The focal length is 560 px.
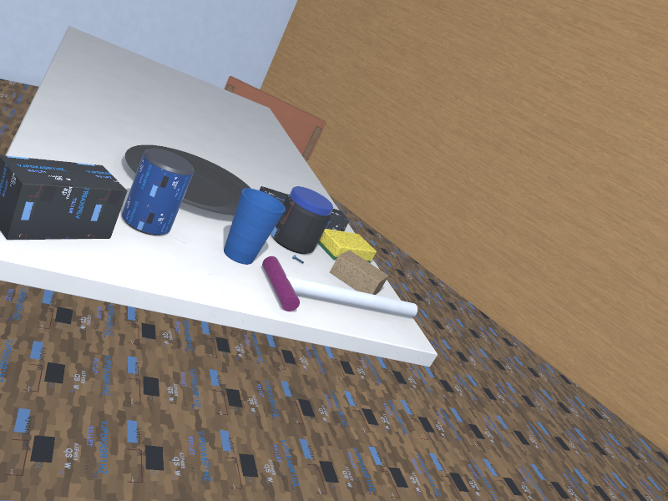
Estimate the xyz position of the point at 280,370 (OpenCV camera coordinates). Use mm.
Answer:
(-207, 462, 2163)

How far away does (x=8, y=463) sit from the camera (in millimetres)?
1343

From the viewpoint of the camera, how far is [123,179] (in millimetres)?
945

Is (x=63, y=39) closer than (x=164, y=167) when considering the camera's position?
No

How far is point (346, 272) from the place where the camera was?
991 millimetres

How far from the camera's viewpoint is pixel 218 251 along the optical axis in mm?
878

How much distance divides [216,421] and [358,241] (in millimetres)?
956

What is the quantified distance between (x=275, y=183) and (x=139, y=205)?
1.751 feet

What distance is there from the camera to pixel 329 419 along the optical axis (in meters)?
2.041

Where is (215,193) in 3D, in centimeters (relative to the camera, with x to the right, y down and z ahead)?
(-22.7, -10.9, 107.0)

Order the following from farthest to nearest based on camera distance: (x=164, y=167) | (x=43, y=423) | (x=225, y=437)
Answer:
(x=225, y=437) → (x=43, y=423) → (x=164, y=167)

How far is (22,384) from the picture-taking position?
155.8cm

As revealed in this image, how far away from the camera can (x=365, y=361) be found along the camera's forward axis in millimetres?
2510

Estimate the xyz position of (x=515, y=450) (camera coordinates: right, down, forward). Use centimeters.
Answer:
(79.1, 87.1, 244.5)

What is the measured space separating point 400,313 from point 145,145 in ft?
1.892

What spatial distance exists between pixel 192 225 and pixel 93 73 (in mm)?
732

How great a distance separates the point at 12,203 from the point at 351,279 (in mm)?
539

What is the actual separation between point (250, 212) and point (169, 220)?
0.393 feet

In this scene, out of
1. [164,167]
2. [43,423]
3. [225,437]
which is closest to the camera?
[164,167]

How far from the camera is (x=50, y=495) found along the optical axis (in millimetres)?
1321

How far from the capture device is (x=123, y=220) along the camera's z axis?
2.707ft

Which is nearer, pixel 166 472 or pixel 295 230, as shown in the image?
pixel 295 230

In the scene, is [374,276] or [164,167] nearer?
[164,167]
